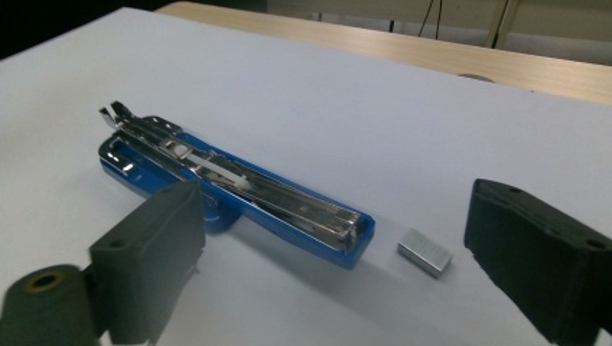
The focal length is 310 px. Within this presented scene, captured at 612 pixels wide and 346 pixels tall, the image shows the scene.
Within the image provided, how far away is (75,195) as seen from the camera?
22.5 centimetres

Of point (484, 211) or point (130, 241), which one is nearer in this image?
point (130, 241)

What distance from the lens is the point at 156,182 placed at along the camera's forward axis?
0.685ft

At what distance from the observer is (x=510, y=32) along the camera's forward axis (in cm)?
116.5

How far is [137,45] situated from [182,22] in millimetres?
74

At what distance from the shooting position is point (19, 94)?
34.9cm

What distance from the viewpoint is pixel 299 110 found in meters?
0.26

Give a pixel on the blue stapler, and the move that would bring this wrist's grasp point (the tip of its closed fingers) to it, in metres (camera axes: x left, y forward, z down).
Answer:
(238, 195), offset (0.044, 0.052, 0.005)

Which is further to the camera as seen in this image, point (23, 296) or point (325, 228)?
point (325, 228)

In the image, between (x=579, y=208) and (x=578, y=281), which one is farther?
(x=579, y=208)

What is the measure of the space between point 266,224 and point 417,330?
0.278 ft

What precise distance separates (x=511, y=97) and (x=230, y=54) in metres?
0.28

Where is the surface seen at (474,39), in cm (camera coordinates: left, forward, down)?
(-67.0, 123.8, -52.9)

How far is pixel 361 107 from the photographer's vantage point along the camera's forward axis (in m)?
0.26

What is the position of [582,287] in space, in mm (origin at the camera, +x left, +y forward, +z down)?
(-53, 60, 22)

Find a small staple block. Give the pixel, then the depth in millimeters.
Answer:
(425, 254), 156 millimeters

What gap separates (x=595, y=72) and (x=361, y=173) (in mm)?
258

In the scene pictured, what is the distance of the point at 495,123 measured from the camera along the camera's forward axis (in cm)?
22.4

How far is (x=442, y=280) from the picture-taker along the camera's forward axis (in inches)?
5.99
